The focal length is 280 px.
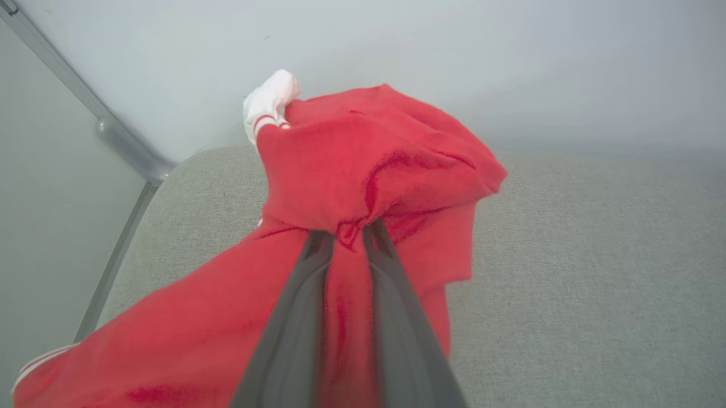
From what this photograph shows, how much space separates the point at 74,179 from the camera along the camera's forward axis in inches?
16.59

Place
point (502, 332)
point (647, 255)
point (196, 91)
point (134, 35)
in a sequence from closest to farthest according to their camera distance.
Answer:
1. point (502, 332)
2. point (647, 255)
3. point (134, 35)
4. point (196, 91)

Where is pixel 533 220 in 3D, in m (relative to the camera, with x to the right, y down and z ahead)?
(0.183, 0.027, 0.294)

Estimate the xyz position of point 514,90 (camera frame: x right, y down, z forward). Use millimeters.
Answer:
(232, -160, 417)

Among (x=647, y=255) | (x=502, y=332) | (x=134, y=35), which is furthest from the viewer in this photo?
(x=134, y=35)

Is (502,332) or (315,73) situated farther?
(315,73)

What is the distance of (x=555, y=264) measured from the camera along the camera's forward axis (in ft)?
0.87

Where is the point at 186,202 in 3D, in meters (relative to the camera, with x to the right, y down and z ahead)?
(-0.193, 0.007, 0.301)

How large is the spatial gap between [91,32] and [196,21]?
0.574 feet

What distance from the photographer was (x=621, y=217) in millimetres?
303

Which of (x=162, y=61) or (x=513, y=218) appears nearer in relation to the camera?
(x=513, y=218)

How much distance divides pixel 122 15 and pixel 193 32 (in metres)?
0.10

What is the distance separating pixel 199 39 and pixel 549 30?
474 mm

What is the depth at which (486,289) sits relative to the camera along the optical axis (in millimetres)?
248

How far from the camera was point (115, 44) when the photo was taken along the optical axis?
398 millimetres

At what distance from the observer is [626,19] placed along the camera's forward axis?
31.9 cm

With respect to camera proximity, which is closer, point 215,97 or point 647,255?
point 647,255

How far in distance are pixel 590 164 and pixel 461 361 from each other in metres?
0.31

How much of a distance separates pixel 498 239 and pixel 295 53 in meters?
0.36

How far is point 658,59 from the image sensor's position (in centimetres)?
35.3

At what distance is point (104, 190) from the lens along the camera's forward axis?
1.570 ft

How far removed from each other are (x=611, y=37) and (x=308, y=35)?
396 millimetres

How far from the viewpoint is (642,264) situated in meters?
0.27
